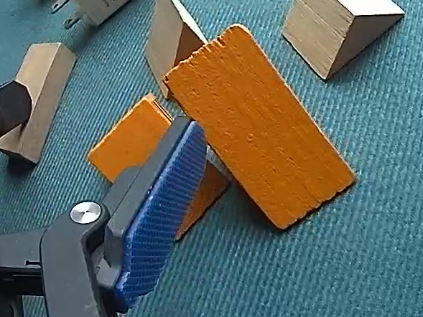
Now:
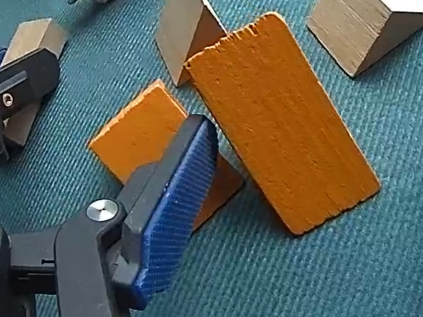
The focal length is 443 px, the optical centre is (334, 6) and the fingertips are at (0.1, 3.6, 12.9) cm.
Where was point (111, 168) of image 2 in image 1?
[107, 176]
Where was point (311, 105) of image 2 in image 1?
[282, 108]
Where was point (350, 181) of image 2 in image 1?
[327, 176]
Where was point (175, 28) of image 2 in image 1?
[162, 45]
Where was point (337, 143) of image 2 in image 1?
[310, 141]
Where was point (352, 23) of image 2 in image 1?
[320, 29]
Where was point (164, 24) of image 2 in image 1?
[152, 41]
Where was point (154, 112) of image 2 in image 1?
[143, 123]
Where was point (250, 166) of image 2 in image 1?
[232, 167]
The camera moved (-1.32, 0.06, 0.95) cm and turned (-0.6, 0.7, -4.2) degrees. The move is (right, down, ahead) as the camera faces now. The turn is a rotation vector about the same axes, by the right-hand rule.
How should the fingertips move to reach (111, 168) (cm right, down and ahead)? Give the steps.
In image 1: (107, 176)
Lens distortion: too large to triangulate
Depth by eye: about 11.4 cm
Right of the camera: about -6.6 cm
Down from the camera: about 4.8 cm
From the fingertips = (right, down, depth) - fingertips = (-6.6, 4.8, 11.4) - (0.1, 3.6, 12.9) = (-6.7, 1.2, -1.5) cm
Would closing now pinch that exact spot? no
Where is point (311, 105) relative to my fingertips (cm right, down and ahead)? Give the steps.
In image 1: (282, 108)
Lens distortion: small
Without the rotation = (282, 108) rotated by (0.6, -0.7, 4.2) degrees = (269, 99)
Shift in x = 269 - 311 = -42 px
Pixels from centre = 269 - 334 = -65 px
Depth = (focal length * move right - pixels from centre * move ahead) / shift = (443 * (-1.32) - (-65) * 0.95) / (-42) = (-584.76 - (-61.75)) / (-42) = -523.01 / (-42) = 12.5 cm
Right of the camera = (x - centre x) * depth / focal length = (311 - 334) * 12.5 / 443 = -0.6 cm
Down from the camera = (y - centre y) * depth / focal length = (105 - 6) * 12.5 / 443 = 2.8 cm
From the fingertips = (right, down, depth) - fingertips = (-0.6, 2.8, 12.5) - (0.1, 3.6, 12.9) = (-0.7, -0.8, -0.4) cm
Would closing now pinch that exact spot? yes
